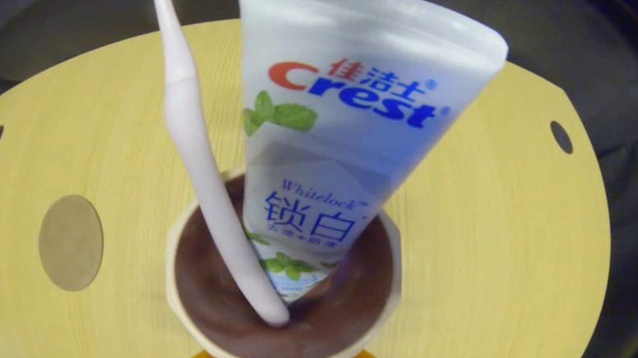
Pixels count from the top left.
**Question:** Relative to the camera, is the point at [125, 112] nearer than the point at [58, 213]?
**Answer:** No

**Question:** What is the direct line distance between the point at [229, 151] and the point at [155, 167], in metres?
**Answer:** ~0.058m

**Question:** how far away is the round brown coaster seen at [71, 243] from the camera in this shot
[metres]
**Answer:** ~0.143m

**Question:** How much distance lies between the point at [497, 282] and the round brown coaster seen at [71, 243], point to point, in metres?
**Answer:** ~0.354m

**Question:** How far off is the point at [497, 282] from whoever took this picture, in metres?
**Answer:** ~0.174m

